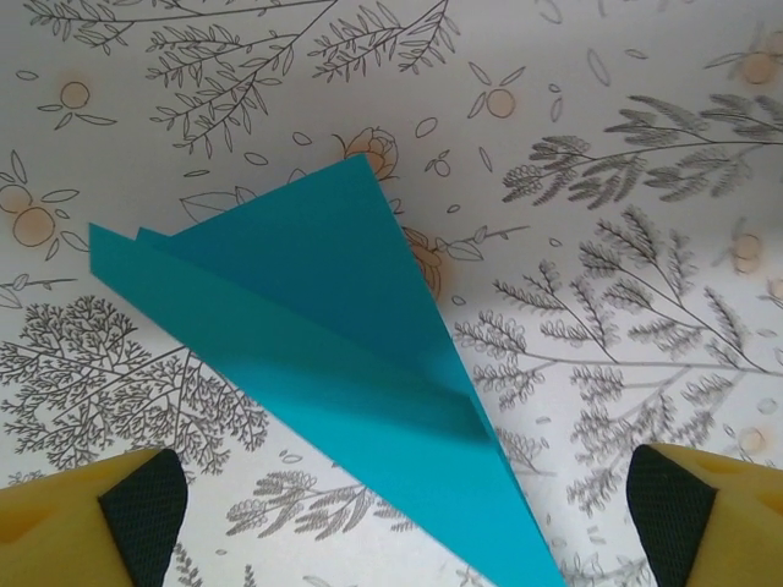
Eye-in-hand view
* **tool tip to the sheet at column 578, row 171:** 4.5in
